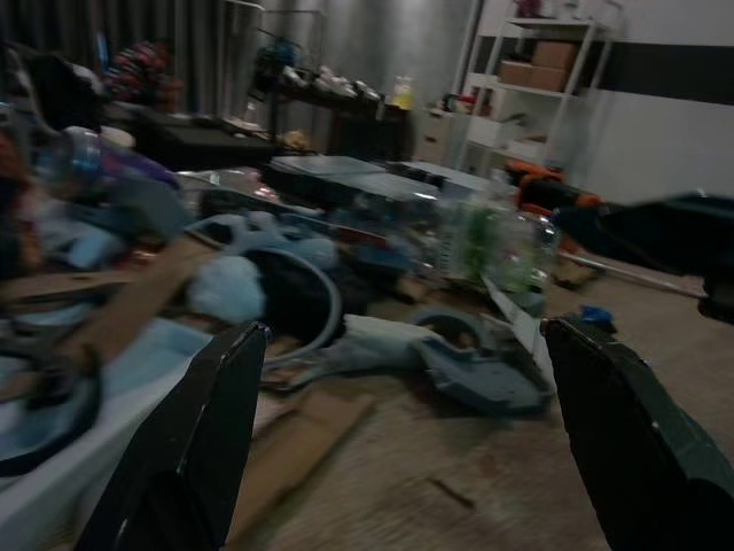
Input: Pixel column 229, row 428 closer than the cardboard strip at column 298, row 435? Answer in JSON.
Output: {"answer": true}
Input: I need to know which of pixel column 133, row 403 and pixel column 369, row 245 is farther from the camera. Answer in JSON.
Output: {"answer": "pixel column 369, row 245"}
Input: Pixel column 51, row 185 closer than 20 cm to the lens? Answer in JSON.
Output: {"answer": false}
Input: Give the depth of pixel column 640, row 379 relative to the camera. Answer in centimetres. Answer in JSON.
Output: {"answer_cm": 7.8}
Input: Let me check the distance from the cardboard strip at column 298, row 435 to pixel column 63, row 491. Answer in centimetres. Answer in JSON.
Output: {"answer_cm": 9.6}
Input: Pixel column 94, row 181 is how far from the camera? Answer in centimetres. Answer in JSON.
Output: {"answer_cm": 36.8}
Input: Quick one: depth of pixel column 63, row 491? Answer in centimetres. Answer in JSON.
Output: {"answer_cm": 17.1}
